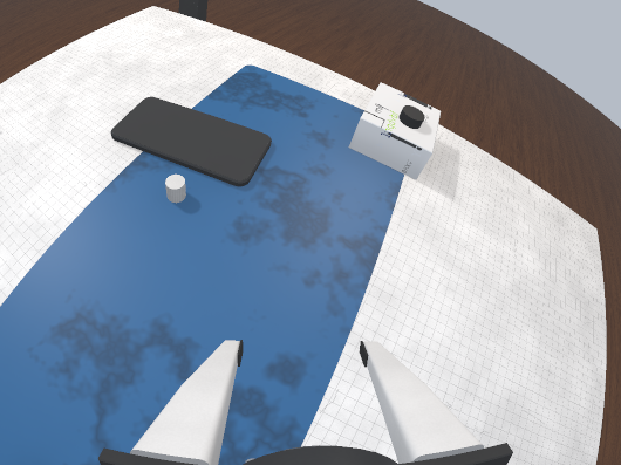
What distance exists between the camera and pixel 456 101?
7.086 feet

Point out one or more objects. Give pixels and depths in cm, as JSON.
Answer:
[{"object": "box", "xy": [393, 135], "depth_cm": 35.6}, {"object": "phone", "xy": [193, 139], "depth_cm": 33.4}, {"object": "cap", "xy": [176, 187], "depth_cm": 28.4}]

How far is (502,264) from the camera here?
0.35 meters

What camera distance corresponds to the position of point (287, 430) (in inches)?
8.53

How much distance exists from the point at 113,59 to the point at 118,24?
0.426 ft

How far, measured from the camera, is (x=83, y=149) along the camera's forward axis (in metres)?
0.31

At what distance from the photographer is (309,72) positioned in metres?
0.47

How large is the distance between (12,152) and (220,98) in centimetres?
25.1

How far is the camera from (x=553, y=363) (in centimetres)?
29.0

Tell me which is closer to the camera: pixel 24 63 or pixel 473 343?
pixel 473 343

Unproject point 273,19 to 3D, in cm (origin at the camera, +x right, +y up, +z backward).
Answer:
(-25.4, 155.5, -228.4)

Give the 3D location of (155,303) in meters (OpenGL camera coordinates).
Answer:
(-0.114, -0.054, -0.244)

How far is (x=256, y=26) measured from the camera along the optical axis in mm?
2157

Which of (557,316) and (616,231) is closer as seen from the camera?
(557,316)

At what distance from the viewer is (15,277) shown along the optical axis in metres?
0.22

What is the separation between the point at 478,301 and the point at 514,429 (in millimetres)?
127

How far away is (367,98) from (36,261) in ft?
1.42

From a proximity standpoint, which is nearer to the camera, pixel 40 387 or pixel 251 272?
pixel 40 387
